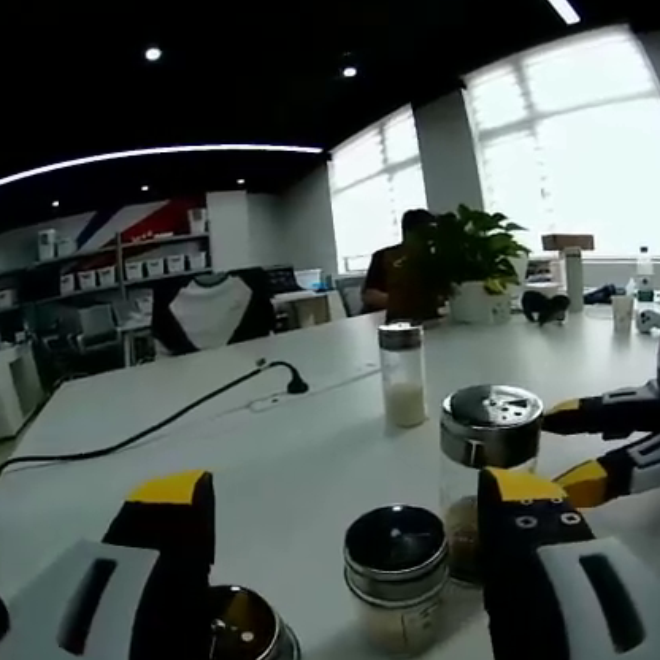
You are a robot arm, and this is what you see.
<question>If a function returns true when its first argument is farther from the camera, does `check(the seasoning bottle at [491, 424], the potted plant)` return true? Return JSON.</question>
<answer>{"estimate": "no"}</answer>
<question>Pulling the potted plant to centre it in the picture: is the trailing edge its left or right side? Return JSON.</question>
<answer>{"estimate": "right"}</answer>
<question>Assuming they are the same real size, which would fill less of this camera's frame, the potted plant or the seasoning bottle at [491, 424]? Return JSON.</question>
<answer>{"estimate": "the potted plant"}</answer>
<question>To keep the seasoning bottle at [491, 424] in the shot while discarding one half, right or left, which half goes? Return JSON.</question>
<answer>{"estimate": "left"}</answer>
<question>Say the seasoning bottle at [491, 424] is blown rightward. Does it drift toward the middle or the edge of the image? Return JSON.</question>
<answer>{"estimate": "the edge"}</answer>
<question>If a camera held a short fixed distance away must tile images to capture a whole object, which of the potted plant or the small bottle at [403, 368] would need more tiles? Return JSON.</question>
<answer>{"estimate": "the potted plant"}</answer>
